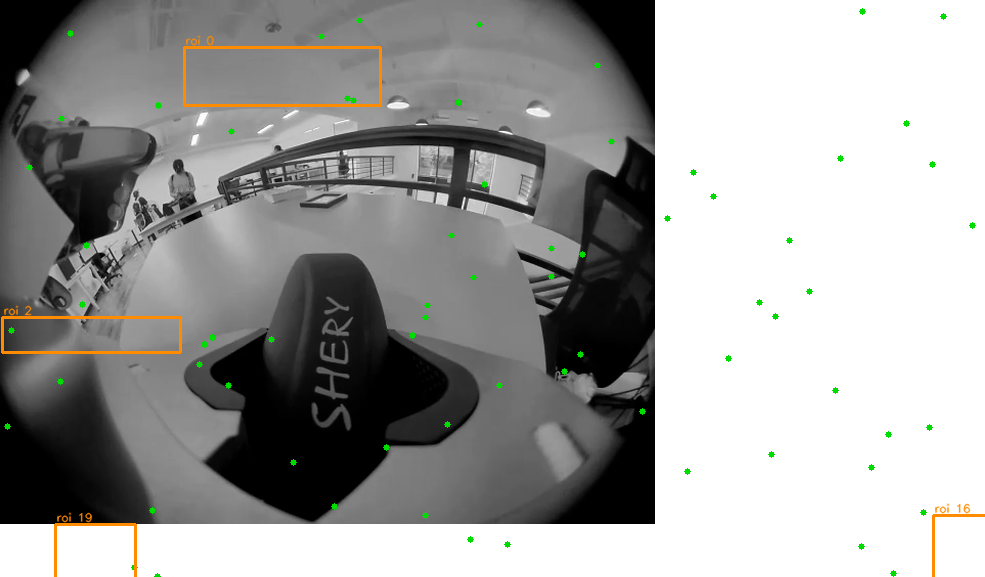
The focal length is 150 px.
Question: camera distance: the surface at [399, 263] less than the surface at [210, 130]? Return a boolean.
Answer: true

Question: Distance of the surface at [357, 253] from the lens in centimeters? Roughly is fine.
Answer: roughly 25cm

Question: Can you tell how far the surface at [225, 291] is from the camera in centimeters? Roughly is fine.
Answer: roughly 20cm

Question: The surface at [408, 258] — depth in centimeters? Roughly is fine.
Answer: roughly 22cm

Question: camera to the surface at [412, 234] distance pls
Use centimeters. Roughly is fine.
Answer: roughly 28cm

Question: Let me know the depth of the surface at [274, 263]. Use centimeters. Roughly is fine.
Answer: roughly 25cm

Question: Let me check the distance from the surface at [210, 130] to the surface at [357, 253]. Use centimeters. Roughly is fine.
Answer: roughly 704cm

